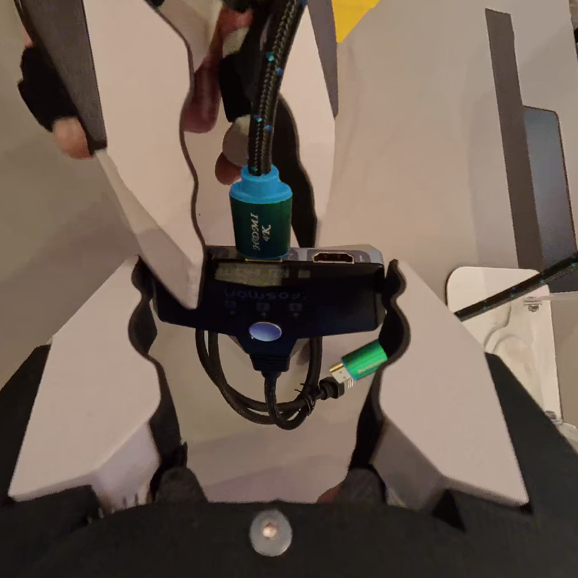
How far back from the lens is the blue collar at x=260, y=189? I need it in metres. about 0.109 m
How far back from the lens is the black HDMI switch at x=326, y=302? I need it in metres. about 0.136 m
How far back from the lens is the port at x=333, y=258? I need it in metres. about 0.133 m
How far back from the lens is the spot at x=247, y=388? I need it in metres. about 0.312 m
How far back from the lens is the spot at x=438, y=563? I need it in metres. about 0.048 m
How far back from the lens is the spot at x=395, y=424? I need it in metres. about 0.070 m
